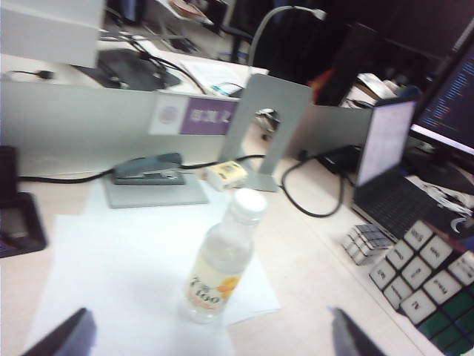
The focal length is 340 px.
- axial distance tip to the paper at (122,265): 29.2cm.
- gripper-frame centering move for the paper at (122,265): Left by 16.5cm, down by 25.9cm.
